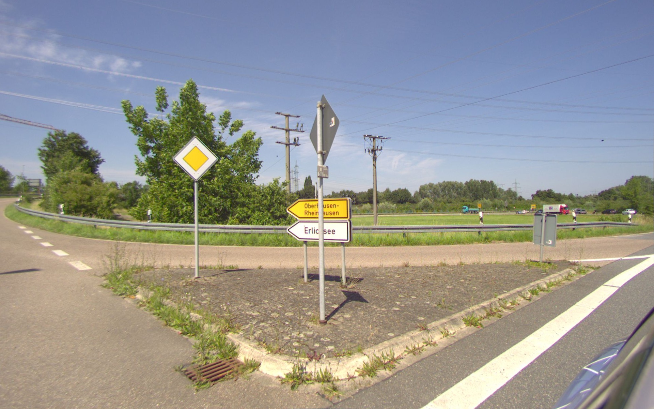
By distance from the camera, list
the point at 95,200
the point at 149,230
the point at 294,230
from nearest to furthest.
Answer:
the point at 294,230 → the point at 149,230 → the point at 95,200

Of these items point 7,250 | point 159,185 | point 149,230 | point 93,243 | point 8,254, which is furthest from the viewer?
point 159,185

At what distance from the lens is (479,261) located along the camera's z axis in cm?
853

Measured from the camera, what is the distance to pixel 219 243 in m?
13.7

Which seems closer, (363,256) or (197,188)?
(363,256)

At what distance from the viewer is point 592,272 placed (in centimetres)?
755

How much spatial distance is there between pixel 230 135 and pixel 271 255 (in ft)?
39.8

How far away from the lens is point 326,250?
12.1m

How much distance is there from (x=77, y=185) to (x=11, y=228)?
11.4m

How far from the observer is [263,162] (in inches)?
813

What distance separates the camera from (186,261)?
30.7ft

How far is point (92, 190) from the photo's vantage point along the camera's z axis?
96.2 feet

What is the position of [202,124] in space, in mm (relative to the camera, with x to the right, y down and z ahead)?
(-6392, -3863, 17923)

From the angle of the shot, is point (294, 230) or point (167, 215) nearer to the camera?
point (294, 230)

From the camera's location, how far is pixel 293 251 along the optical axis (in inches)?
466

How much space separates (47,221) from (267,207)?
45.0 ft

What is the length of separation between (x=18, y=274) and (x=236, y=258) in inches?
190

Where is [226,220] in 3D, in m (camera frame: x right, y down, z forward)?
(-5.01, 0.99, 17.65)

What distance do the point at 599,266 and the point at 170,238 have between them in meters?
14.5

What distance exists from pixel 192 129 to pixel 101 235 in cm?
652

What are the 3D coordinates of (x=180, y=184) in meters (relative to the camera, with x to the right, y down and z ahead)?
(-7.31, -0.77, 17.41)

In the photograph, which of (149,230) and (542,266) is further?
(149,230)

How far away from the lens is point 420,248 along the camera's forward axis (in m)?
12.7
